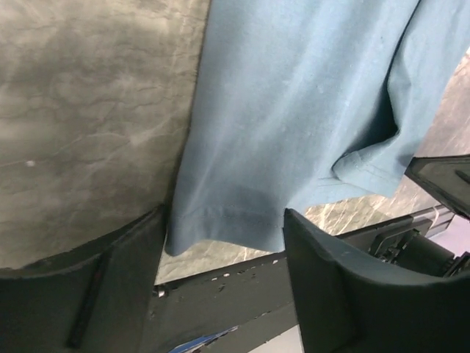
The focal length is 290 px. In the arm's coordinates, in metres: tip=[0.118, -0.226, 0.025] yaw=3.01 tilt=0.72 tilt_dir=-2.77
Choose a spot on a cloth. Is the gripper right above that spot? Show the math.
Cloth: at (319, 92)
Where the gripper would land: (210, 202)
Error right in the picture ≈ 0.067 m
Error up in the picture ≈ 0.050 m
Picture right, in the arm's axes = (cos(yaw), sin(yaw)) = (cos(3.01), sin(3.01)) = (-0.991, 0.131)
Picture up, in the arm's axes = (-sin(yaw), cos(yaw)) = (-0.131, -0.991)
Move = error right * picture right + error up * picture up = 0.067 * (-0.991, 0.131) + 0.050 * (-0.131, -0.991) = (-0.073, -0.041) m
Target = tip + move = (0.118, -0.226) + (-0.073, -0.041) = (0.045, -0.267) m
Distance to move = sqrt((-0.073)^2 + (-0.041)^2) = 0.084 m
Lined up (within 0.02 m)? 0.084 >= 0.02, so no
